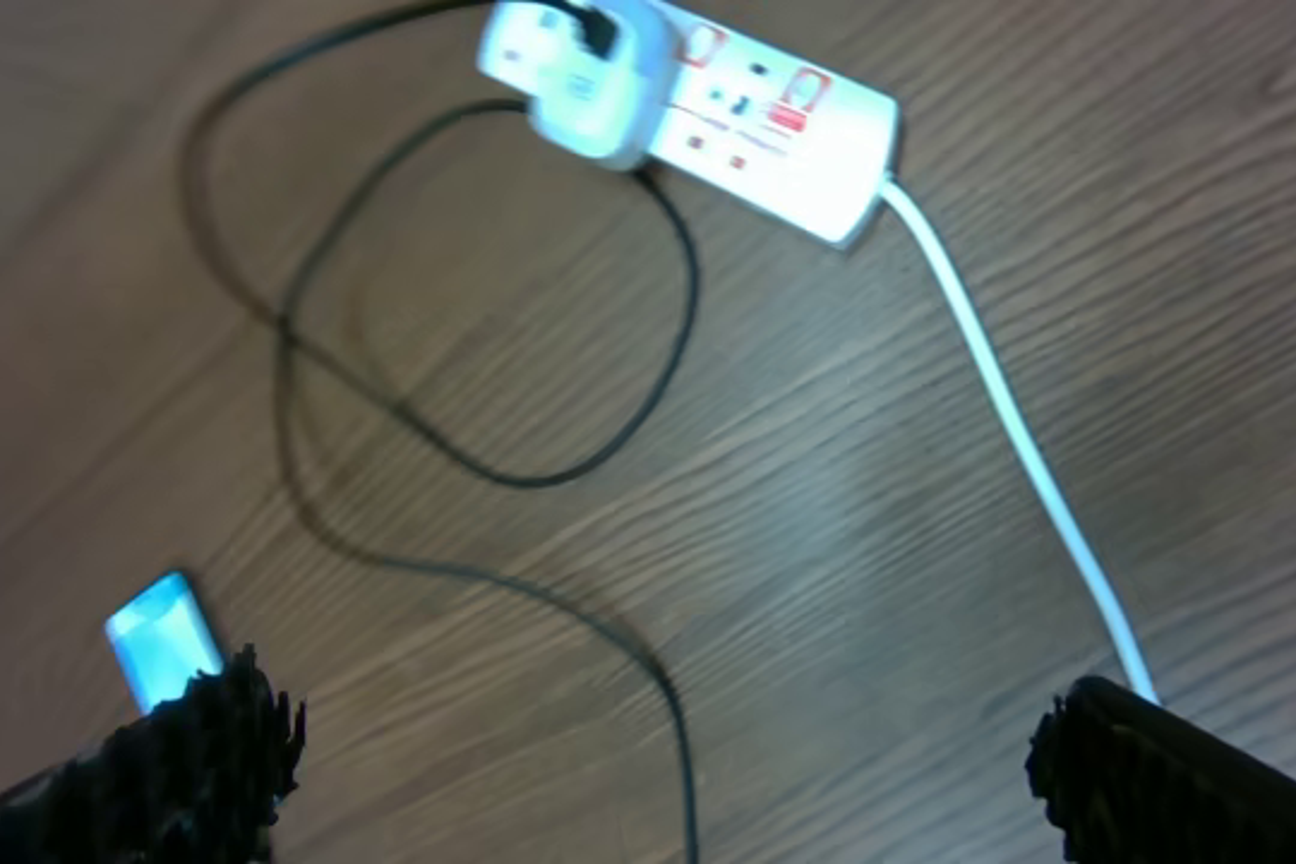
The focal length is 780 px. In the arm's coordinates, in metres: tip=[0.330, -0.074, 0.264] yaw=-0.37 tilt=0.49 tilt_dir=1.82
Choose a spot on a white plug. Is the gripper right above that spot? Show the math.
White plug: pixel (603, 94)
Going straight down, the gripper lands at: (865, 488)
Gap right in the picture ≈ -0.106 m
Gap up in the picture ≈ 0.167 m
Picture right, in the arm's axes = (cos(yaw), sin(yaw)) = (cos(-0.37), sin(-0.37)) = (0.932, -0.362)
Picture up, in the arm's axes = (-sin(yaw), cos(yaw)) = (0.362, 0.932)
Move = gap right × picture right + gap up × picture up = -0.106 × (0.932, -0.362) + 0.167 × (0.362, 0.932) = (-0.038, 0.194) m
Target = tip + move = (0.330, -0.074) + (-0.038, 0.194) = (0.292, 0.120) m
Distance to move = √((-0.038)² + 0.194²) = 0.198 m
Lined up (within 0.02 m)? 0.198 ≥ 0.02, so no
